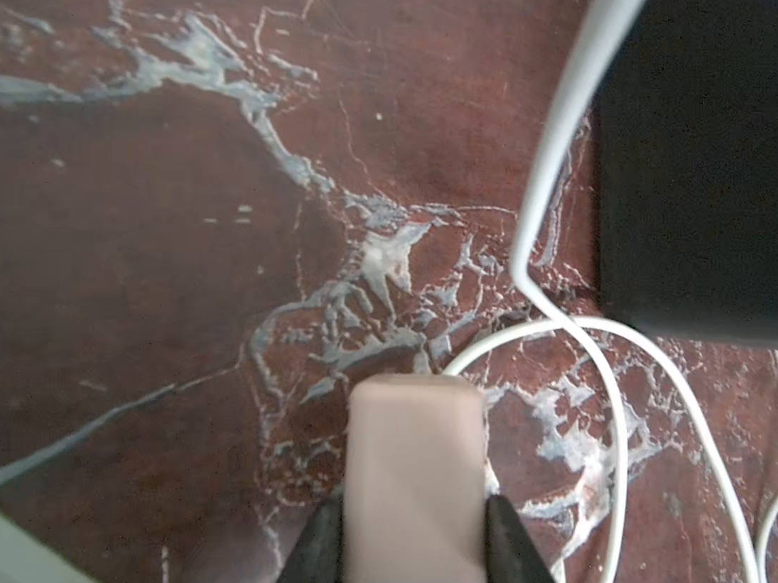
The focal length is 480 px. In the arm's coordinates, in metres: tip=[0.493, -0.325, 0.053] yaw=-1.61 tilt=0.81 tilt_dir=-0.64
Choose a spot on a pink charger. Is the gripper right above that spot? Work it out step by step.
Pink charger: at (413, 483)
Where the gripper would land: (410, 514)
Offset right in the picture ≈ -0.005 m
Offset up in the picture ≈ 0.009 m
Picture right, in the arm's axes = (cos(yaw), sin(yaw)) = (cos(-1.61), sin(-1.61)) = (-0.039, -0.999)
Picture up, in the arm's axes = (-sin(yaw), cos(yaw)) = (0.999, -0.039)
Move = offset right · picture right + offset up · picture up = -0.005 · (-0.039, -0.999) + 0.009 · (0.999, -0.039) = (0.009, 0.005) m
New position = tip + move = (0.493, -0.325) + (0.009, 0.005) = (0.502, -0.320) m
Length of the move = √(0.009² + 0.005²) = 0.010 m
Lined up (within 0.02 m)? 0.010 < 0.02, so yes
